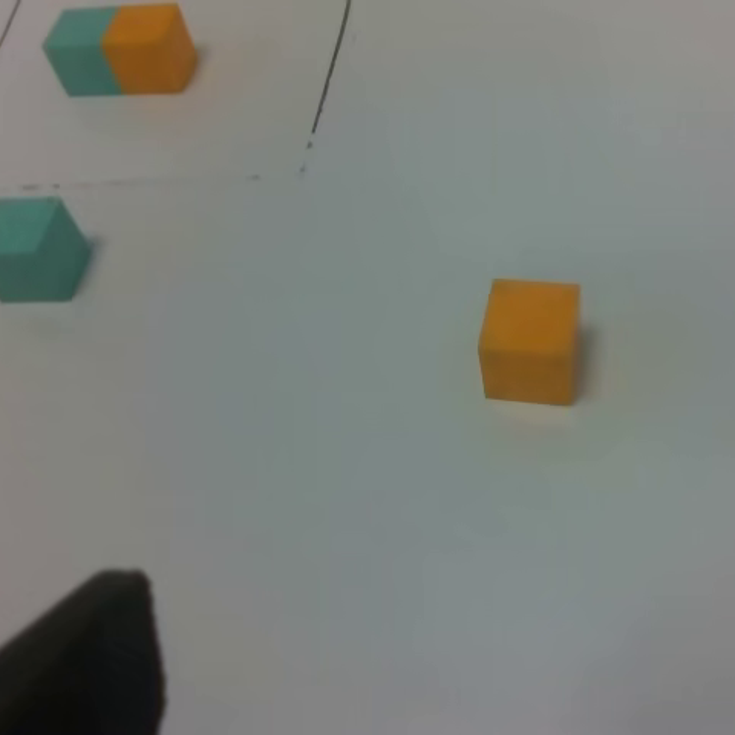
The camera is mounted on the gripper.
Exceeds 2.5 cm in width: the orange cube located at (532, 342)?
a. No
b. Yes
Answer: b. Yes
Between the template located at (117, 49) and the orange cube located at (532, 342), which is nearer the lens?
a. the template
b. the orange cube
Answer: b. the orange cube
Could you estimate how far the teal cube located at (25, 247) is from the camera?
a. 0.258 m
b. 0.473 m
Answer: b. 0.473 m
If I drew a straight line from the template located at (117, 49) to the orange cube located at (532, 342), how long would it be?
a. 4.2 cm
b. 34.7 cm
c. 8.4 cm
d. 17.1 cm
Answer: b. 34.7 cm
